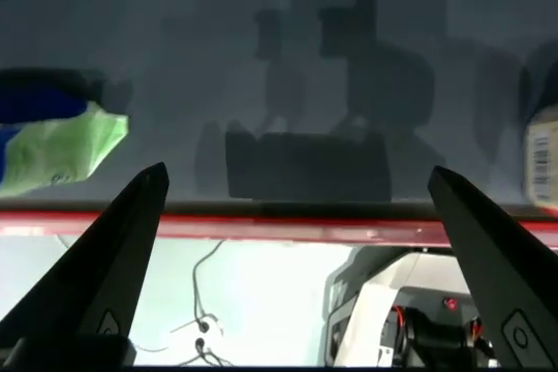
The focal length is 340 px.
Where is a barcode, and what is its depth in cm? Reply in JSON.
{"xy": [540, 141], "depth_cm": 14.8}
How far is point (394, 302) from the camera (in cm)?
85.0
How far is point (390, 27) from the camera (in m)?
0.18
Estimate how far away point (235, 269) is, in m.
1.10
